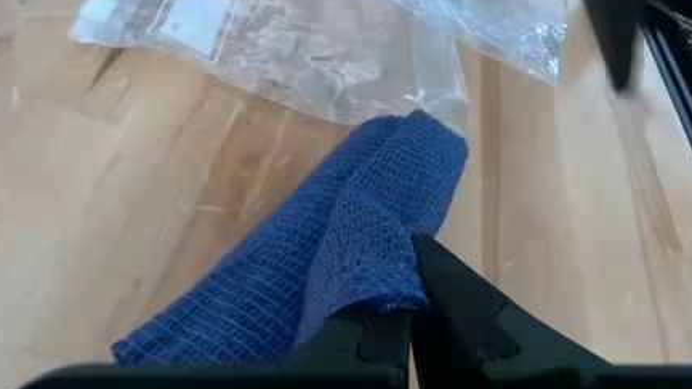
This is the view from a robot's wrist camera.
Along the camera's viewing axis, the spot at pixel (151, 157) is 0.173m out.
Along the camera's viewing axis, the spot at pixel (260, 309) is 0.107m out.
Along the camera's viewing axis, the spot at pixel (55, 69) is 0.182m out.
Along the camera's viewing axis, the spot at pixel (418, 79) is 0.252m out.
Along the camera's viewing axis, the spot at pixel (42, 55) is 0.183m out.
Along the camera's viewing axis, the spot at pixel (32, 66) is 0.179m out.
